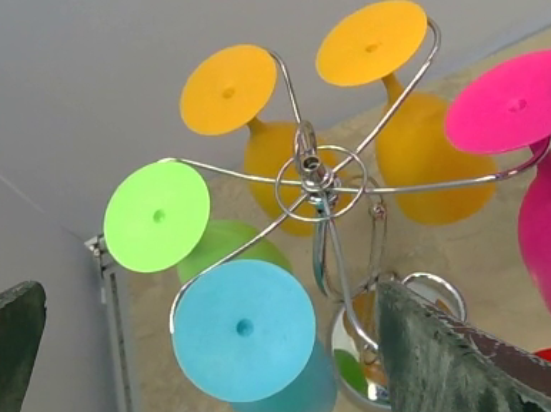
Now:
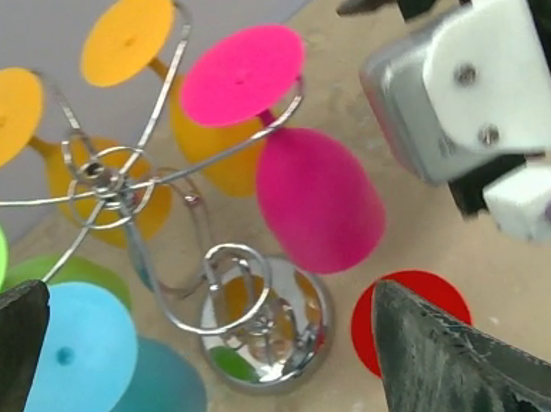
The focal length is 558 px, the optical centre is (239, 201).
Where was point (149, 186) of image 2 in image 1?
[356, 192]
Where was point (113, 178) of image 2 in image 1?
[325, 176]
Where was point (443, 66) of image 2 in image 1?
out of view
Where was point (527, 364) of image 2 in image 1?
on the gripper
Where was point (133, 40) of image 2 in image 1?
[375, 47]
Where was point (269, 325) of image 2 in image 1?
hidden
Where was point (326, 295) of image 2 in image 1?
hidden
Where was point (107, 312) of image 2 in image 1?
[293, 302]
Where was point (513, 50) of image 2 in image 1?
out of view
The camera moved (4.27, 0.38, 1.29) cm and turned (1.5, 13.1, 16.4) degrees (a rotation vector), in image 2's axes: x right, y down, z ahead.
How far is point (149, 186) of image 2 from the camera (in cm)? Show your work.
Match in image 1: (356, 192)
Lens distortion: small
With the camera's turn undone = (356, 192) rotated by (-1.5, -13.1, -16.4) degrees = (223, 192)
Disparity in x = 223 - 149 = 74 px
Pixels from centre = 223 - 239 = -16 px
Depth = (focal length · move right - pixels from centre · move ahead) / disparity = (558 · 4.27 - (-16) · 1.29) / 74 = (2382.66 - (-20.64)) / 74 = 2403.3 / 74 = 32.5 cm
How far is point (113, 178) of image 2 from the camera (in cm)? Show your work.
Match in image 1: (325, 176)
Lens distortion: small
With the camera's turn undone = (325, 176) rotated by (-1.5, -13.1, -16.4) degrees = (190, 186)
Disparity in x = 190 - 113 = 77 px
Pixels from centre = 190 - 239 = -49 px
Depth = (focal length · move right - pixels from centre · move ahead) / disparity = (558 · 4.27 - (-49) · 1.29) / 77 = (2382.66 - (-63.21)) / 77 = 2445.87 / 77 = 31.8 cm
